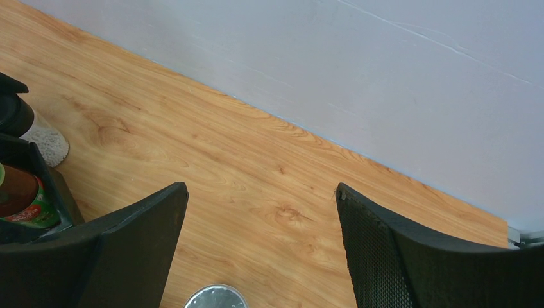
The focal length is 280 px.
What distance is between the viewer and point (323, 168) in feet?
1.51

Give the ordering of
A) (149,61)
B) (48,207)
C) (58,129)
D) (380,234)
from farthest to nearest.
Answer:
(149,61) > (58,129) > (48,207) > (380,234)

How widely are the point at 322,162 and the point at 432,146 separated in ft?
0.54

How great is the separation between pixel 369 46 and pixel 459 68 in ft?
0.31

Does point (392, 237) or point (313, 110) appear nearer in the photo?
point (392, 237)

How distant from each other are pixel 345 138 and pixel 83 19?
0.49 meters

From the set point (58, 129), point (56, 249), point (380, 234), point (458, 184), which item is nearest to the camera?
point (56, 249)

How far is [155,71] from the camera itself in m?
0.49

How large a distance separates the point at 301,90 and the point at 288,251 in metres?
0.23

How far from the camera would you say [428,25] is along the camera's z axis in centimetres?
26.7

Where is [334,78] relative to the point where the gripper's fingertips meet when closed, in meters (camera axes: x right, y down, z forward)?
(0.093, -0.118, 0.218)

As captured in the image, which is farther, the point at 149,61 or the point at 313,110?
the point at 149,61

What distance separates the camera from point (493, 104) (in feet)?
1.01

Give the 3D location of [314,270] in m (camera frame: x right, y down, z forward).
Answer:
(0.063, 0.167, 0.389)

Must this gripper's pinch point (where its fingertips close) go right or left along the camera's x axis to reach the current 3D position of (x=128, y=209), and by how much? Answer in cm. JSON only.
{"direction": "left", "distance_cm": 4.7}

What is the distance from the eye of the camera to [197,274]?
1.190 feet

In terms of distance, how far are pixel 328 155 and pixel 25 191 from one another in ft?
1.32

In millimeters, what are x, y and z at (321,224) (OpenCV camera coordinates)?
(79, 110, 419)

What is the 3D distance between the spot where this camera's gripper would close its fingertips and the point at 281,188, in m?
0.29

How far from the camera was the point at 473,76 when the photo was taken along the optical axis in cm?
29.0

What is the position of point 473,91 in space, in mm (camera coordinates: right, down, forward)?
(228, -68, 304)

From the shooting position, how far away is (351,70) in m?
0.35

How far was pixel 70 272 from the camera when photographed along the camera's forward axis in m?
0.07

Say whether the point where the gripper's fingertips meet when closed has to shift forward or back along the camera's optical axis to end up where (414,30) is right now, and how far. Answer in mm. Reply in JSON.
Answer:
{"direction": "forward", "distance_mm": 127}

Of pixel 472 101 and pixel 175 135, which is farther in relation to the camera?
pixel 175 135

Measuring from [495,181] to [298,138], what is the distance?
0.998 ft

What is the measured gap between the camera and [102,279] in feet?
0.26
